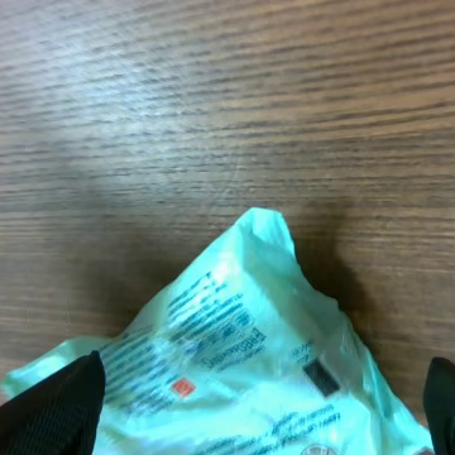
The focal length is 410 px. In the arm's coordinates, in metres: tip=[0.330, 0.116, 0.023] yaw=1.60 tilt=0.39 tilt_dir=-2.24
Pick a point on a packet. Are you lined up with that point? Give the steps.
Packet: pixel (244, 377)
Going straight down, the gripper lands at: (275, 356)
Gap right in the picture ≈ -0.008 m
Gap up in the picture ≈ -0.008 m
Picture right, in the arm's axes = (cos(yaw), sin(yaw)) = (cos(1.60), sin(1.60)) = (-0.029, 1.000)
Picture up, in the arm's axes = (-sin(yaw), cos(yaw)) = (-1.000, -0.029)
Move = gap right × picture right + gap up × picture up = -0.008 × (-0.029, 1.000) + (-0.008) × (-1.000, -0.029) = (0.008, -0.008) m
Goal = tip + move = (0.330, 0.116) + (0.008, -0.008) = (0.338, 0.108) m
Distance to move = √(0.008² + (-0.008)²) = 0.011 m
Lined up (within 0.02 m)? 0.011 < 0.02, so yes
